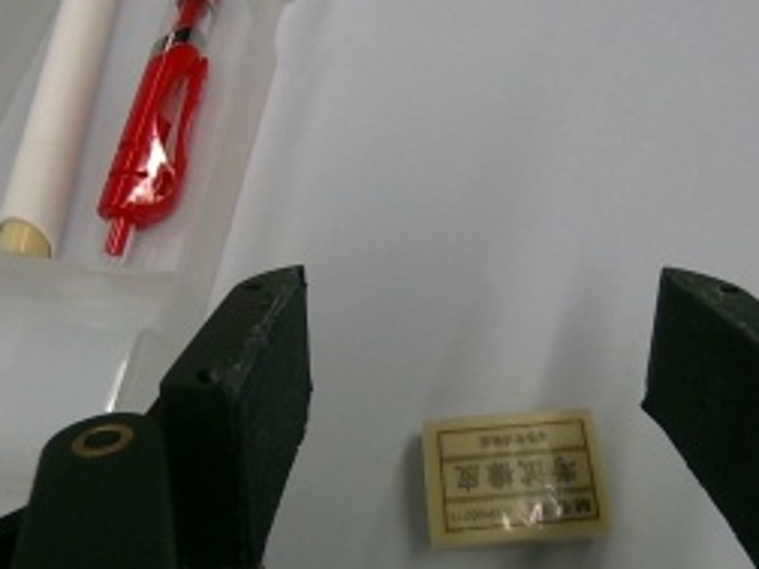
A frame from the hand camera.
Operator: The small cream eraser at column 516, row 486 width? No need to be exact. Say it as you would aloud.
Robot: two centimetres
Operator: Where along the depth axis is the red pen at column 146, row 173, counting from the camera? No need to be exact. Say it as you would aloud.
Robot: fifteen centimetres
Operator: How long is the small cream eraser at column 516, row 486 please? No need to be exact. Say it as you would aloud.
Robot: three centimetres
